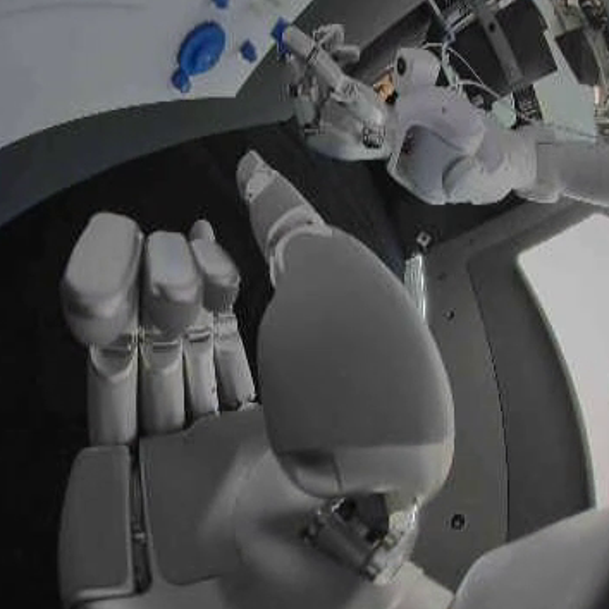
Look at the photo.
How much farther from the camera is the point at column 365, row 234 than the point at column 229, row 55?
69.5 inches.
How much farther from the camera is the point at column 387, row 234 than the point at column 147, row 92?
95.2 inches.
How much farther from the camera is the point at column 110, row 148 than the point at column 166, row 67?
1.5 inches.
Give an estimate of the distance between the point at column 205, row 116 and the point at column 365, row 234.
The distance is about 71.6 inches.
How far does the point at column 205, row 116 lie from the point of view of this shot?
Around 13.2 inches.
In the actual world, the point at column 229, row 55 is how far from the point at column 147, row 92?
I'd say 4.9 inches.
